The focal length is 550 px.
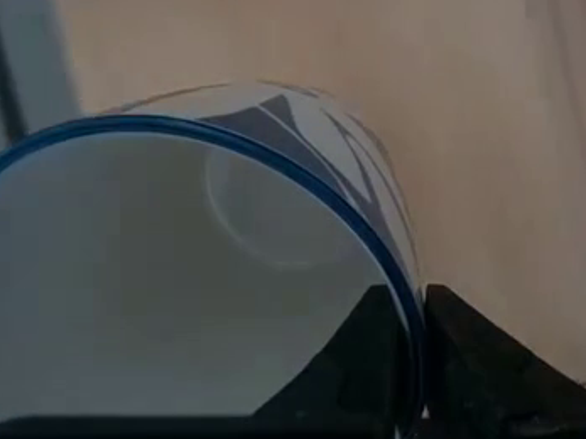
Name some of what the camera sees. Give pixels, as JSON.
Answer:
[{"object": "blue-rimmed white mug", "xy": [179, 267]}]

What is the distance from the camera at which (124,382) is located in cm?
12.1

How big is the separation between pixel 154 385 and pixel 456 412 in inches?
2.85

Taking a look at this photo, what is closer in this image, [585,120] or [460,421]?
[460,421]

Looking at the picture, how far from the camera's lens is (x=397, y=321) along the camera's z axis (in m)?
0.086

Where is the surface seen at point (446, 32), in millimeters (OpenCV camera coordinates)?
(56, -69, 195)

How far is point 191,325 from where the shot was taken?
0.137m

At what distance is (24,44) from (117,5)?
1.494 meters

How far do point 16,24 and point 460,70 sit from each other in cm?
163.8

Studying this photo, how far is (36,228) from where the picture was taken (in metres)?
0.109

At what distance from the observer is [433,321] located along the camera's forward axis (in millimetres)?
87

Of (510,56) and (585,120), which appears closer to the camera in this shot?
(510,56)

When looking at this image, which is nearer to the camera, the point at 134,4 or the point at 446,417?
the point at 446,417

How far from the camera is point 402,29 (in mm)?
201

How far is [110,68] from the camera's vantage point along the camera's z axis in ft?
0.827

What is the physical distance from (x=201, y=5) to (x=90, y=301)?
0.152m

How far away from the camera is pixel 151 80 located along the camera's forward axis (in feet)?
0.803

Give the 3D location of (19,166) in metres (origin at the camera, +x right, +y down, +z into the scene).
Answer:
(-0.046, -0.009, 0.099)
